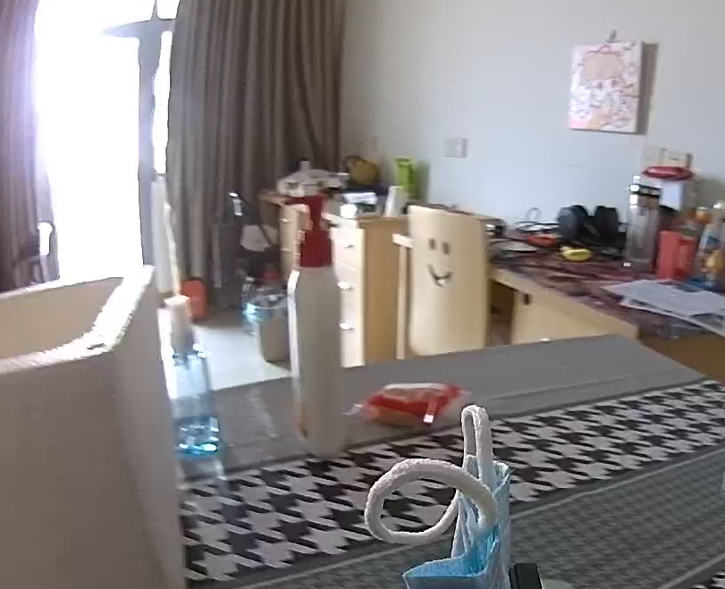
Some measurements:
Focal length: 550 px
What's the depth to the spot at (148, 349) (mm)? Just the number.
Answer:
305
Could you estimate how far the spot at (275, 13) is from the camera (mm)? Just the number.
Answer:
3475
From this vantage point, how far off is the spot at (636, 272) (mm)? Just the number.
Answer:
1185
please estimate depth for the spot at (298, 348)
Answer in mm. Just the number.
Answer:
404
